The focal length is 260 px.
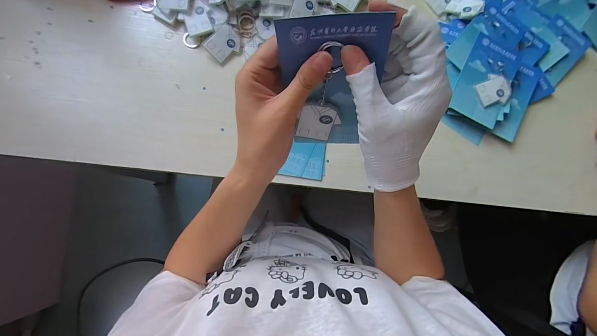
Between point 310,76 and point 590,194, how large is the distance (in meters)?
0.534

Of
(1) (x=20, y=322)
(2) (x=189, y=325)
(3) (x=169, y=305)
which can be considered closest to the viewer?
(2) (x=189, y=325)

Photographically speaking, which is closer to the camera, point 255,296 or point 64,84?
point 255,296

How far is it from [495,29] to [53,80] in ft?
2.241

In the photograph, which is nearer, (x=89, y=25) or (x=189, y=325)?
(x=189, y=325)

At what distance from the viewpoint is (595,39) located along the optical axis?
473 millimetres

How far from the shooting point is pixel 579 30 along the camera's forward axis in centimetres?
46.8

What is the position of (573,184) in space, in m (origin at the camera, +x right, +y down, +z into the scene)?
(0.453, 0.028, 0.426)

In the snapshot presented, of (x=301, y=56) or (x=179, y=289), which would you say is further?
(x=179, y=289)

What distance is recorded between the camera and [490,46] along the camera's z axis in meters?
0.414

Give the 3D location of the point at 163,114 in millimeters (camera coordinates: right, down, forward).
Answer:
(-196, -78, 374)

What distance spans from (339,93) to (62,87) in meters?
0.405

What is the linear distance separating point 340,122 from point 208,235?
0.601 feet

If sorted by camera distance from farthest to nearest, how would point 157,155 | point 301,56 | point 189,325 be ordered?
point 157,155, point 189,325, point 301,56

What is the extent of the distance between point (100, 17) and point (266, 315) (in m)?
0.479

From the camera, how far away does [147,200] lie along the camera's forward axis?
3.653ft

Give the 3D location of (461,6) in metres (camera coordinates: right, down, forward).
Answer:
(0.277, -0.273, 0.438)

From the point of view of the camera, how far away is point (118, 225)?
3.608 feet

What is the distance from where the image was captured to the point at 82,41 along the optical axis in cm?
38.8

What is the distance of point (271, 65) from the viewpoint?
206 millimetres

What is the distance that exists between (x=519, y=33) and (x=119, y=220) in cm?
138.7

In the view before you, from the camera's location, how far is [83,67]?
0.379m

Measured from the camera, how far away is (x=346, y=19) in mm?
174
